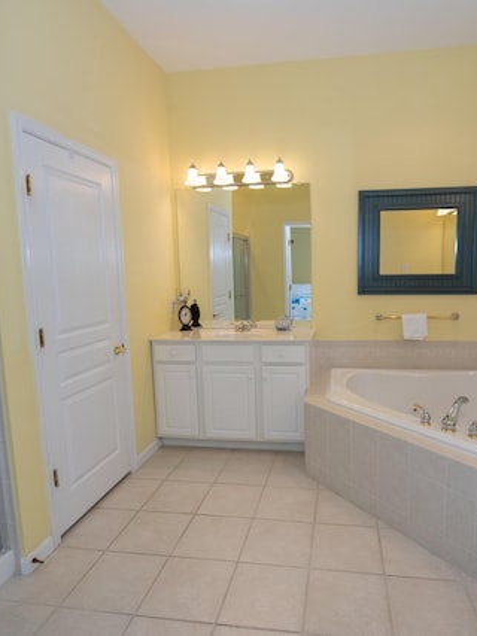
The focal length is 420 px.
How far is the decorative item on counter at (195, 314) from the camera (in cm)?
348.7
